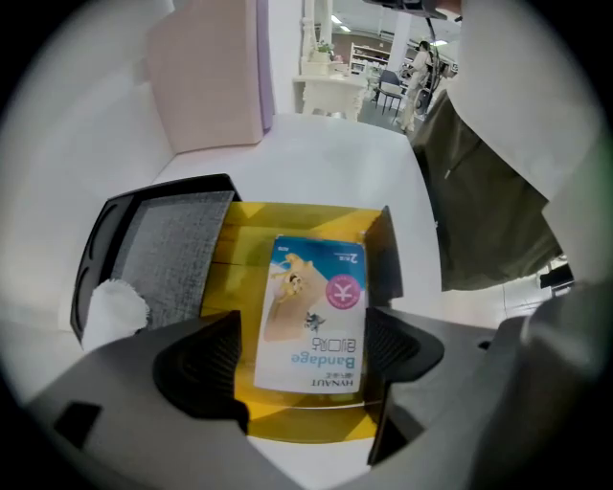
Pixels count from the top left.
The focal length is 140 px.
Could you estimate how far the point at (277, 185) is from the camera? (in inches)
7.9 inches
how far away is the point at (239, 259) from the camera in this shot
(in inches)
5.6 inches
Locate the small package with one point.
(315, 316)
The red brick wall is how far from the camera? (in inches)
no red brick wall in view
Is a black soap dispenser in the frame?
no
